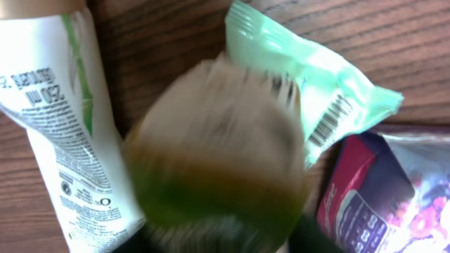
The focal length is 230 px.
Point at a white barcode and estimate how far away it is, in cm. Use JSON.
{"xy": [339, 109], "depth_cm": 9.8}
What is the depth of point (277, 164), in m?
0.08
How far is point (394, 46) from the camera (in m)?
0.11
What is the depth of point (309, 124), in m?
0.10
